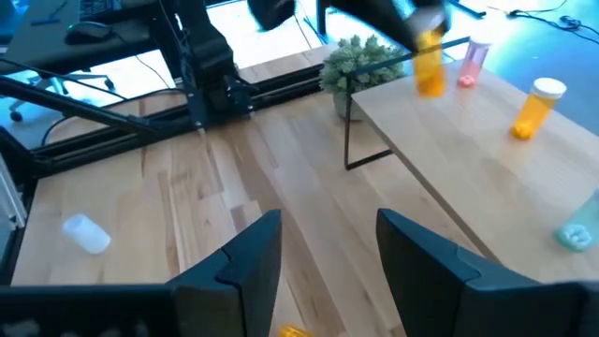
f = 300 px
required lateral move for the pink bottle seen at x=472, y=61: Right.
remaining stroke from the jaw tips to the pink bottle seen at x=472, y=61: 308 millimetres.
